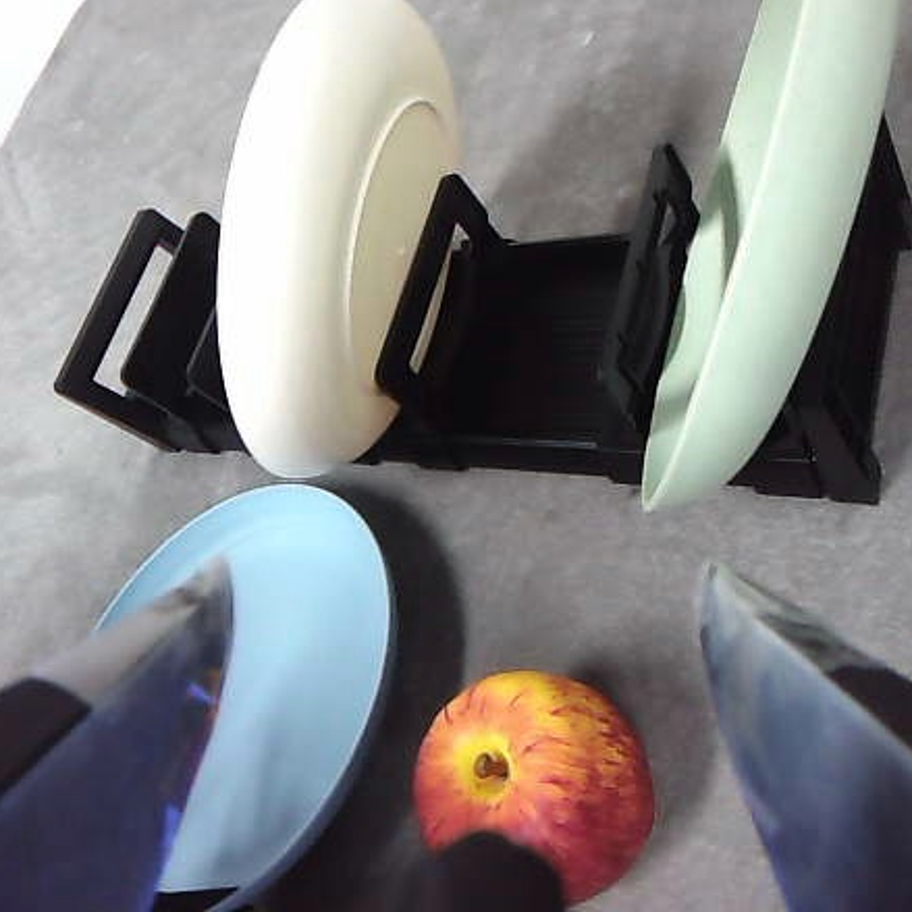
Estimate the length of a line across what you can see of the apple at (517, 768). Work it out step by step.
True span ≈ 7.7 cm
Edges: (427, 733), (653, 822)
Span in the image = √((653 − 427)² + (822 − 733)²) = 243 px
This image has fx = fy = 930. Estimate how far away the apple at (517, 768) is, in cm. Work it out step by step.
Distance from the camera = focal length × true span / span in the image = 930 × 7.7 / 243 = 29.5 cm
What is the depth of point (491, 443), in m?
0.402
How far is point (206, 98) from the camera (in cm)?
73.4
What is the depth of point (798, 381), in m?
0.271
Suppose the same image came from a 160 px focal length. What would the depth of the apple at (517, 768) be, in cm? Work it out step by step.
Distance from the camera = focal length × true span / span in the image = 160 × 7.7 / 243 = 5.1 cm
